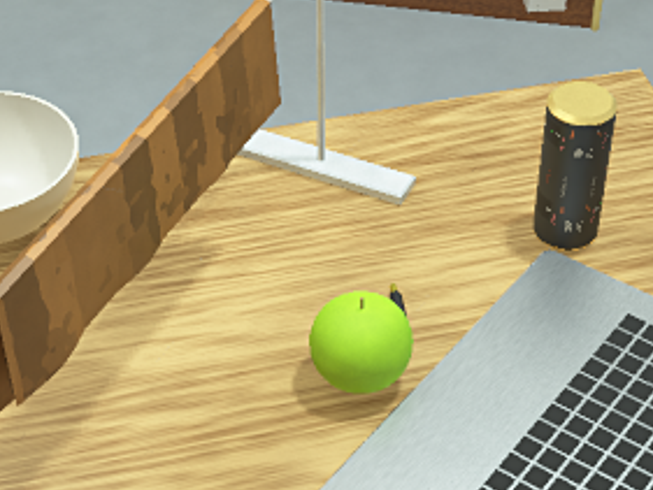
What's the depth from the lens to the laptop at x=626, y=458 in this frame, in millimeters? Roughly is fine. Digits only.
1087
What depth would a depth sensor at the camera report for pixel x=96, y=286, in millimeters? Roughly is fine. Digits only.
1010
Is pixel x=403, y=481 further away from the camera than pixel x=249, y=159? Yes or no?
no
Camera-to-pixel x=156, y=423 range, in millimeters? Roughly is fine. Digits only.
1131
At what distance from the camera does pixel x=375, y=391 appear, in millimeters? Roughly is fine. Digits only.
1133
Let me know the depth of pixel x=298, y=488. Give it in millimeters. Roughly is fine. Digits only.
1085
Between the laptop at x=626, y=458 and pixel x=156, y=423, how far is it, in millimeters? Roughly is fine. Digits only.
334
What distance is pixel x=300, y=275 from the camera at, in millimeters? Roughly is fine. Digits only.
1246
